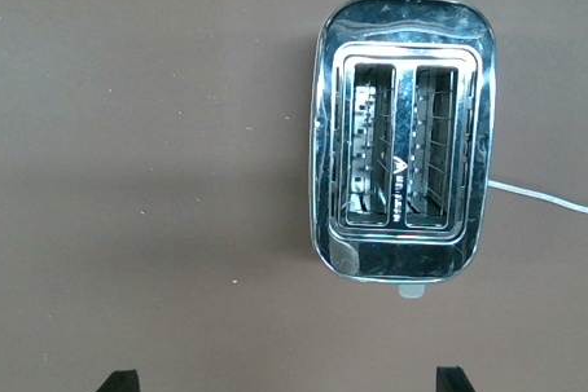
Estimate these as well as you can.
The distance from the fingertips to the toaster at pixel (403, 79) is 0.31 m.
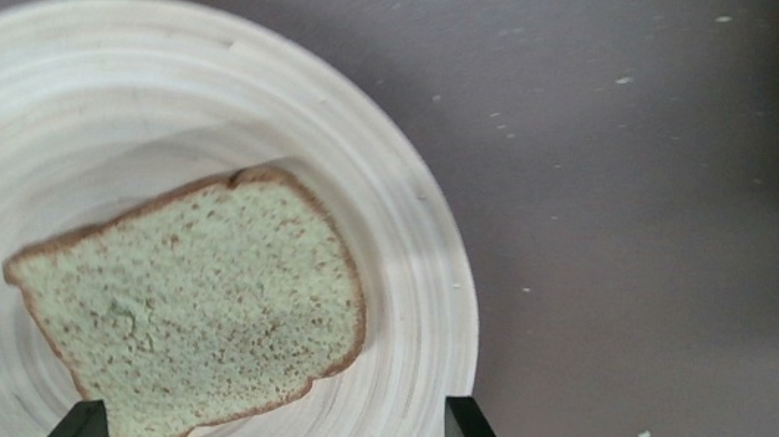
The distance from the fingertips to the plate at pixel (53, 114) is 0.16 m.
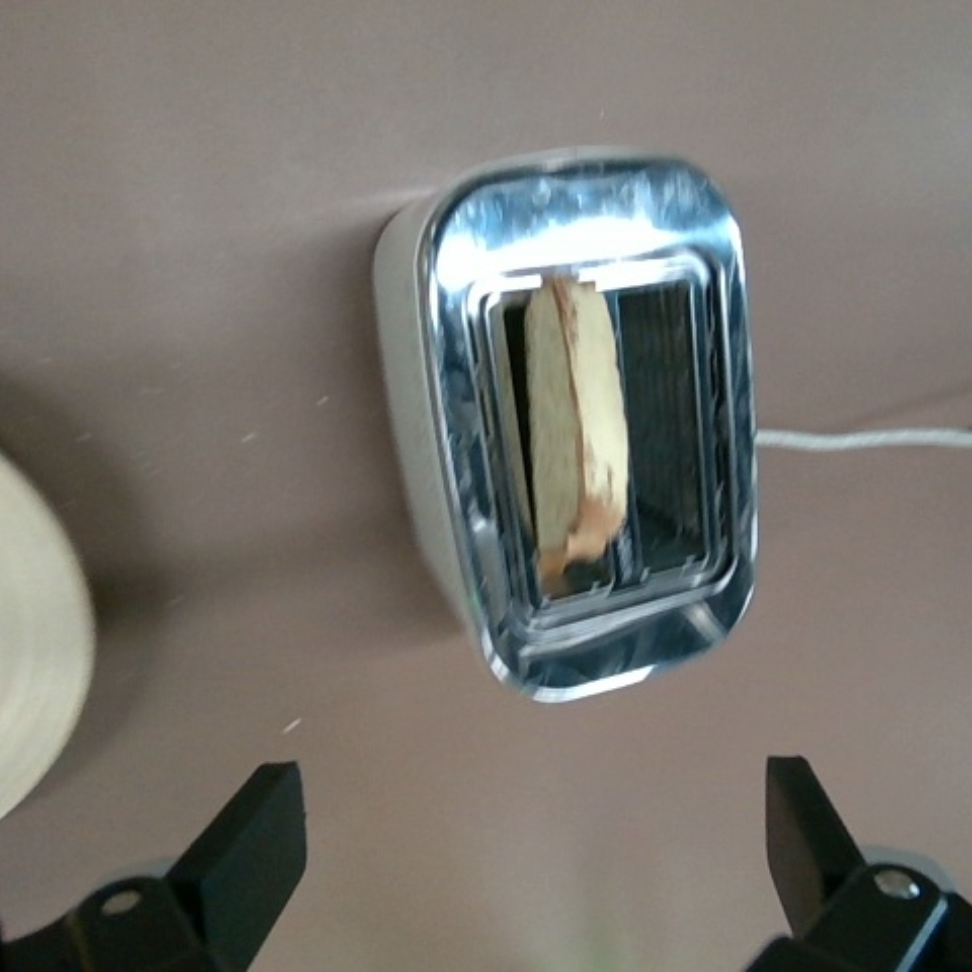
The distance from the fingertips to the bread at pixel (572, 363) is 0.17 m.
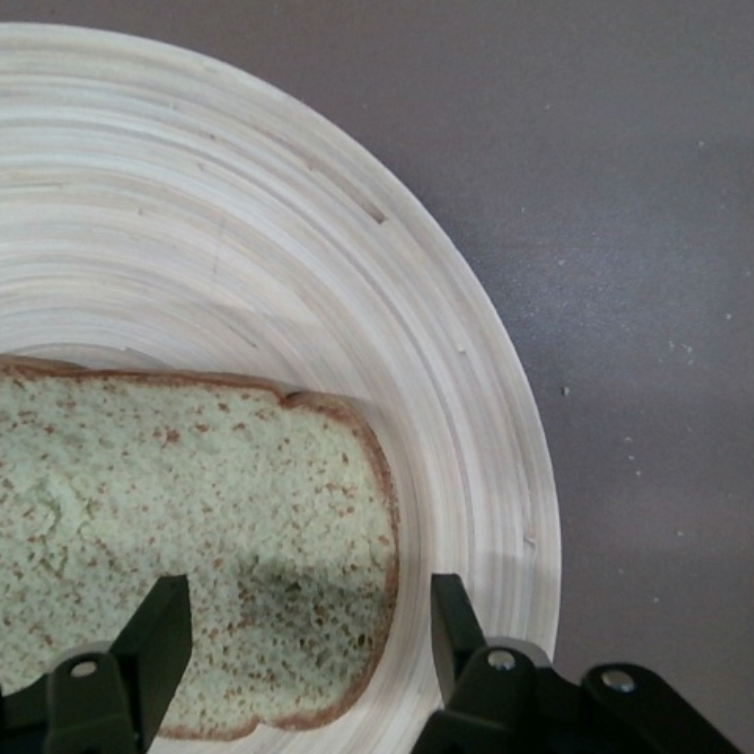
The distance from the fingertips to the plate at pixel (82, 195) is 0.13 m.
